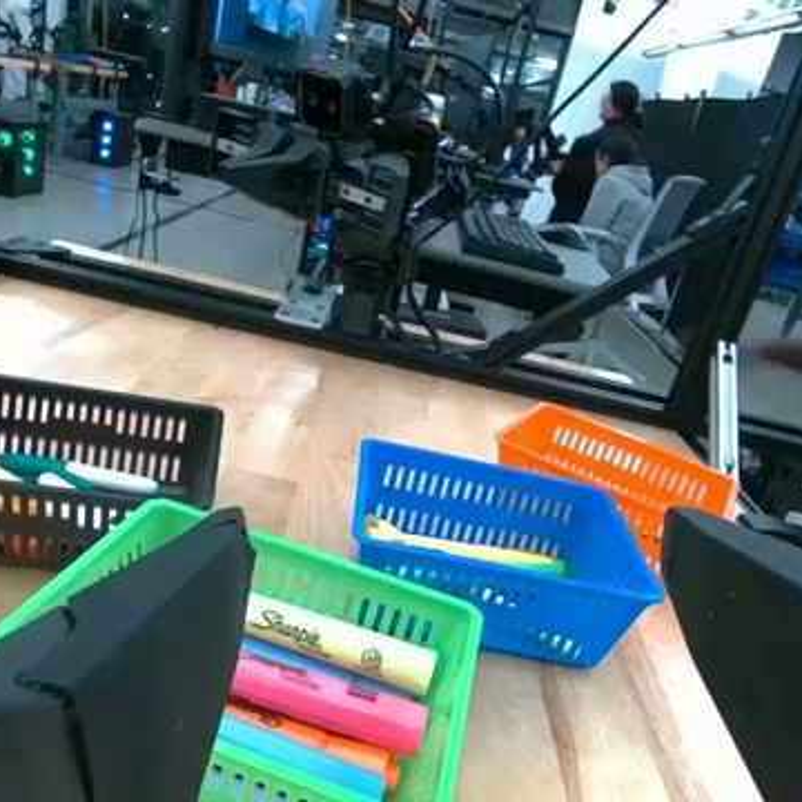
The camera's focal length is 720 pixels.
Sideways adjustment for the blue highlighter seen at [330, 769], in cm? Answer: 3.0cm to the left.
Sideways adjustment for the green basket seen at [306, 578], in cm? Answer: 4.6cm to the left.
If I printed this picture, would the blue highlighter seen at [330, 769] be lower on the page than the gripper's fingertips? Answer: Yes.
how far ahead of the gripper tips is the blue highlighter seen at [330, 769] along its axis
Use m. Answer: Around 0.100m forward.
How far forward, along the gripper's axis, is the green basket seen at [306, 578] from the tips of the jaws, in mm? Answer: Looks like 181mm.
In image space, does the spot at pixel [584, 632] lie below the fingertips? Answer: Yes.
